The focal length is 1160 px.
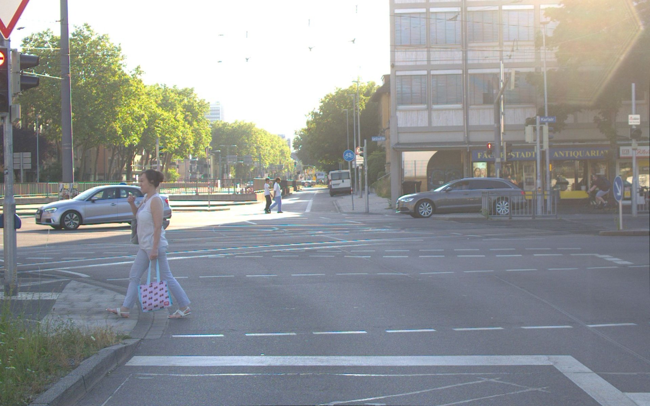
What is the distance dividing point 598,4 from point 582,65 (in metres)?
4.18

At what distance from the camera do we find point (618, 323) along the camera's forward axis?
12.1 metres

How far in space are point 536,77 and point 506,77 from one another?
3.55 meters

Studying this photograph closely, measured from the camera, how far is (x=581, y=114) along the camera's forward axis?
188ft

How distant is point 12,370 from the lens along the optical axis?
7.90 metres

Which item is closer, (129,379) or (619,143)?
(129,379)

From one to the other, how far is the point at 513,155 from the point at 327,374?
4821 centimetres

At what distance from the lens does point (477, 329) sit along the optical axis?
11.6m

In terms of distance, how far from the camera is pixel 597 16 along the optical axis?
173 ft

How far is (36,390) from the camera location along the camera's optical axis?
7.70m

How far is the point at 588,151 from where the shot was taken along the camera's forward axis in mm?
55824

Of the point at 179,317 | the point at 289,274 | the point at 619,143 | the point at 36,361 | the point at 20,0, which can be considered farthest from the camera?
the point at 619,143

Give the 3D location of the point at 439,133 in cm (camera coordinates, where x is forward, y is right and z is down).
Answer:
(5814, 584, -328)

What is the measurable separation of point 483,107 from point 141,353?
49159mm

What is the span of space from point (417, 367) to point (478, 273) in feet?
30.0

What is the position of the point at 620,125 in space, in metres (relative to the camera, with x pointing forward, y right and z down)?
(53.30, 13.66, -3.37)

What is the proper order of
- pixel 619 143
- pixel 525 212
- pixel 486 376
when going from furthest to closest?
pixel 619 143
pixel 525 212
pixel 486 376

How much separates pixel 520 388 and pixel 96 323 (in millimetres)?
5189

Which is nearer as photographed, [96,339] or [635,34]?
[96,339]

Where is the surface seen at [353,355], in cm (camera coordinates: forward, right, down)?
(998, 27, 134)

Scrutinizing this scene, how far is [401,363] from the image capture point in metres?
9.47

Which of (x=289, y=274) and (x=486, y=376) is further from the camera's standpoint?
(x=289, y=274)

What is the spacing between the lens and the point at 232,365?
30.7 ft
